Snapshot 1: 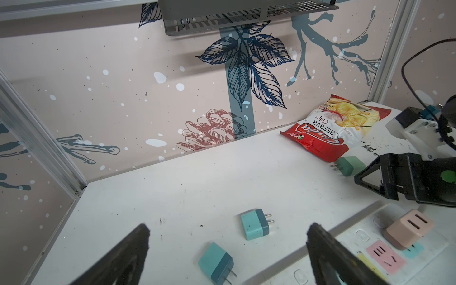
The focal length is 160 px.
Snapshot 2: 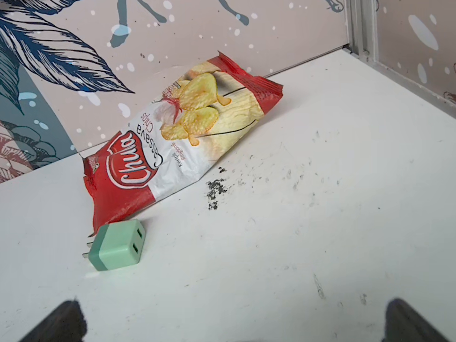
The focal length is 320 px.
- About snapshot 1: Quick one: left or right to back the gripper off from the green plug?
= left
